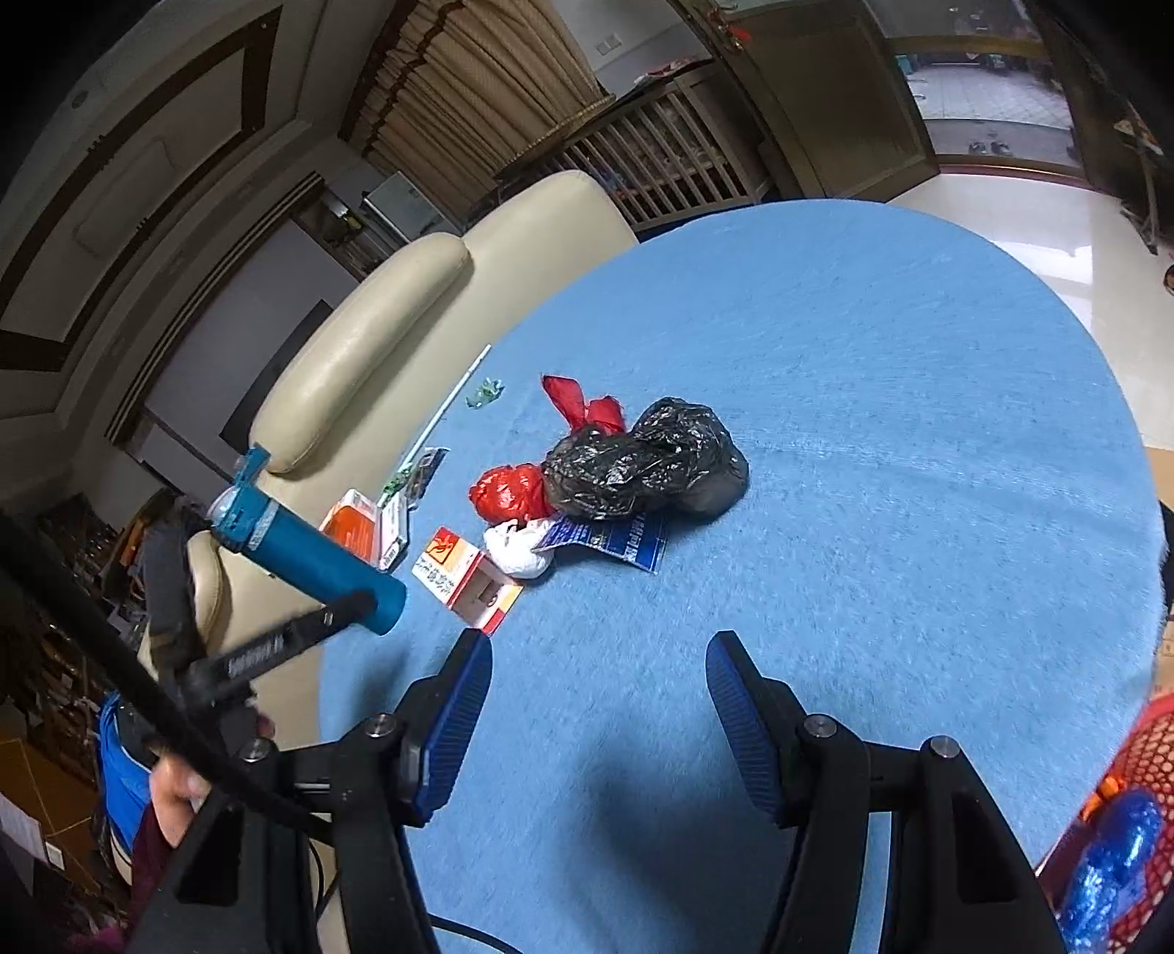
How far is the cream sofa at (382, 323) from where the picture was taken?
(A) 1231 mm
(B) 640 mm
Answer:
(B) 640 mm
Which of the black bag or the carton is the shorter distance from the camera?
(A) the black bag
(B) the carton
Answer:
(A) the black bag
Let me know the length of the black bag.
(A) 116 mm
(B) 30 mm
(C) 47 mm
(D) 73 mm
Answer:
(A) 116 mm
